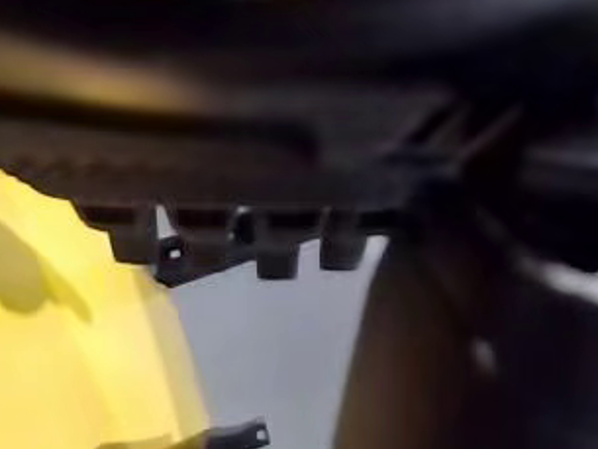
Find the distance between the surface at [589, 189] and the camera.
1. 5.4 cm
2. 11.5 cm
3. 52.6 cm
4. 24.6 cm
1. 5.4 cm

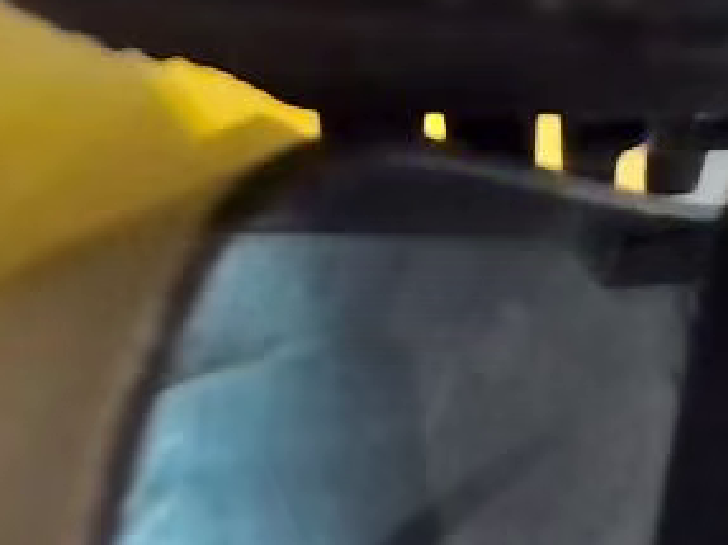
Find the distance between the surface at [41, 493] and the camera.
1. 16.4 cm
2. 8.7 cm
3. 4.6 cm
2. 8.7 cm

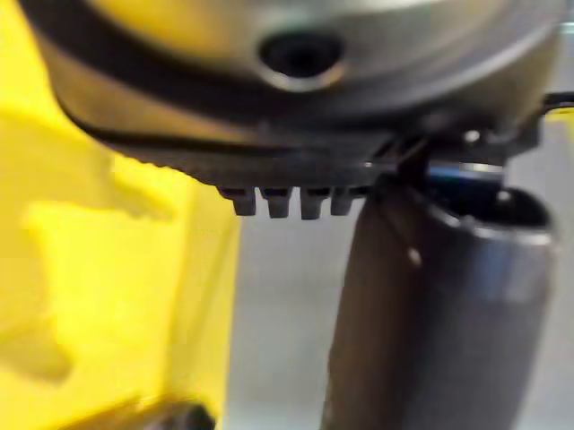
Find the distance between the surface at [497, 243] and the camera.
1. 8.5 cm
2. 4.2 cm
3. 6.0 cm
2. 4.2 cm

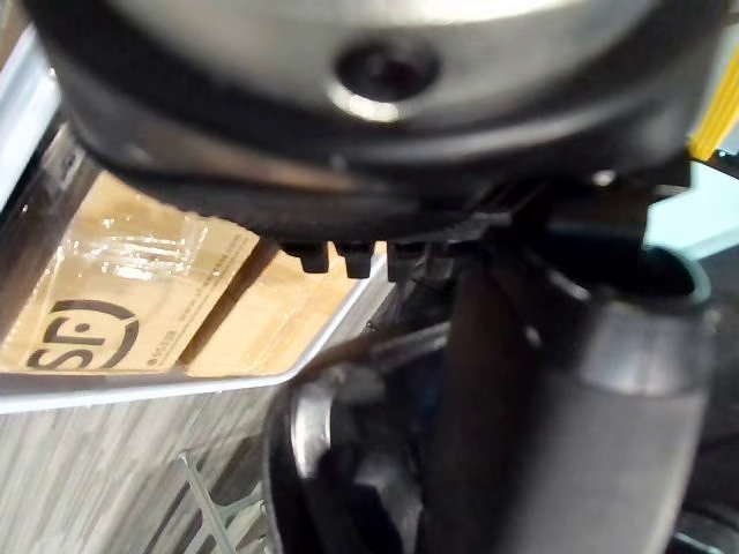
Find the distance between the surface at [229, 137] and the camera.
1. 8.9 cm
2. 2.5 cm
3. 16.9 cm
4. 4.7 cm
4. 4.7 cm

